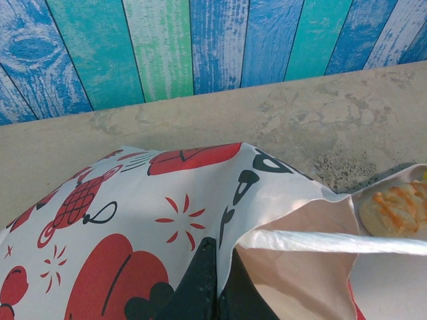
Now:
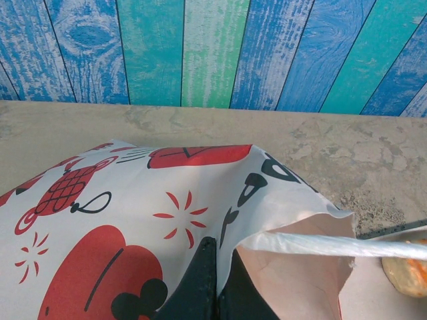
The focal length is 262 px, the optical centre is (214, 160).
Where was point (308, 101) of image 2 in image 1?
[271, 71]
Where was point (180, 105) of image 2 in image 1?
[144, 101]
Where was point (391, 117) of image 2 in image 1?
[355, 72]
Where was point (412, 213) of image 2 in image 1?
[383, 163]
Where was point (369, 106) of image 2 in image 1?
[332, 65]
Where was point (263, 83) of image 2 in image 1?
[222, 62]
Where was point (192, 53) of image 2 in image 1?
[143, 47]
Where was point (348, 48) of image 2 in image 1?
[298, 11]
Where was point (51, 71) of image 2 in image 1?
[2, 92]
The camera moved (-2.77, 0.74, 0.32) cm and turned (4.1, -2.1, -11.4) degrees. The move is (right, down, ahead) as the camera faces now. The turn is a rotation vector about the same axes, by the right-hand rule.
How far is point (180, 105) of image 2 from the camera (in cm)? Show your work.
Same point in image 1: (144, 101)
Lens distortion: small
Corrected for the turn = (144, 101) rotated by (-4.1, 2.1, 11.4) degrees = (166, 109)
Shift in x = 166 - 180 = -14 px
Pixels from centre = 166 - 214 = -48 px
Depth = (focal length · move right - pixels from centre · move ahead) / shift = (262 · (-2.77) - (-48) · 0.32) / (-14) = (-725.74 - (-15.36)) / (-14) = -710.38 / (-14) = 50.7 cm
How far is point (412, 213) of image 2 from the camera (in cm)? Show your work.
Same point in image 1: (383, 163)
Lens distortion: small
Corrected for the turn = (383, 163) rotated by (-4.1, 2.1, 11.4) degrees = (392, 217)
Shift in x = 392 - 412 = -20 px
Pixels from centre = 392 - 214 = 178 px
Depth = (focal length · move right - pixels from centre · move ahead) / shift = (262 · (-2.77) - 178 · 0.32) / (-20) = (-725.74 - 56.96) / (-20) = -782.7 / (-20) = 39.1 cm
